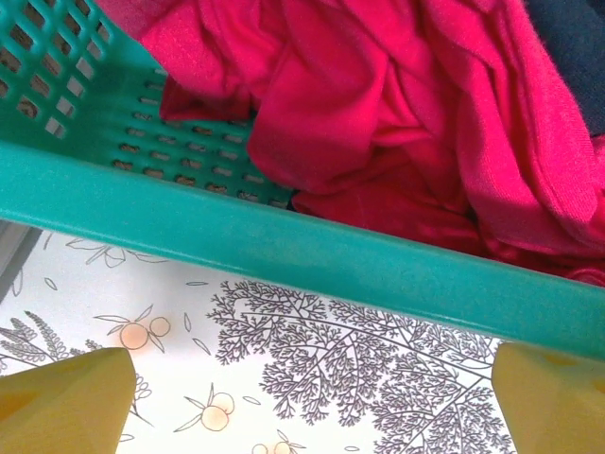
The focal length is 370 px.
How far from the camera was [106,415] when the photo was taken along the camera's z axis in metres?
0.08

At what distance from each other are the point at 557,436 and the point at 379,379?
0.303 feet

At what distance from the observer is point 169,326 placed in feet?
0.52

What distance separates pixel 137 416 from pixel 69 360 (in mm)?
79

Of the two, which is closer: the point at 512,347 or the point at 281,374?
the point at 512,347

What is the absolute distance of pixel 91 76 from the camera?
0.18 m

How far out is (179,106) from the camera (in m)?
0.18

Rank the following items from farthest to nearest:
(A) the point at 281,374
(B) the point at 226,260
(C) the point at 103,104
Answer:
1. (C) the point at 103,104
2. (A) the point at 281,374
3. (B) the point at 226,260

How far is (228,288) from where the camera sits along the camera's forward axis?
164 millimetres

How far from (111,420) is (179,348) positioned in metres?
0.07

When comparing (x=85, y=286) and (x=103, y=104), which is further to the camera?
(x=103, y=104)

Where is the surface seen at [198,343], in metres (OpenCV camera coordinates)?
(-0.046, 0.049, 0.156)

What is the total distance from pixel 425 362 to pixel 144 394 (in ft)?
0.40

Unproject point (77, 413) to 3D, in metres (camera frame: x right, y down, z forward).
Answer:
(-0.046, 0.038, 0.074)

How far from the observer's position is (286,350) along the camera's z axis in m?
0.16

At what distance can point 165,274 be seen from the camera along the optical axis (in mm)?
163

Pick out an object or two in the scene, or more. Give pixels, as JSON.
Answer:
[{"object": "dark shirt", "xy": [577, 48]}, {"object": "red-pink shirt", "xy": [378, 113]}]

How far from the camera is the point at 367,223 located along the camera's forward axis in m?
0.15
